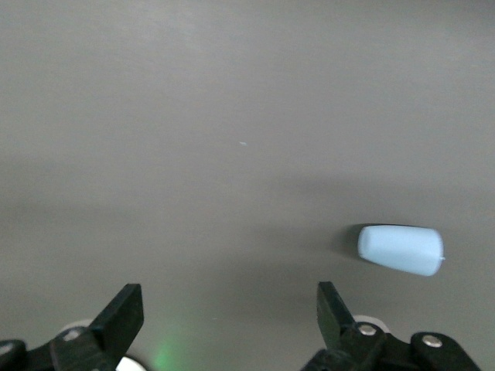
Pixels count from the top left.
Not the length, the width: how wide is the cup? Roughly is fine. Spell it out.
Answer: Three inches.
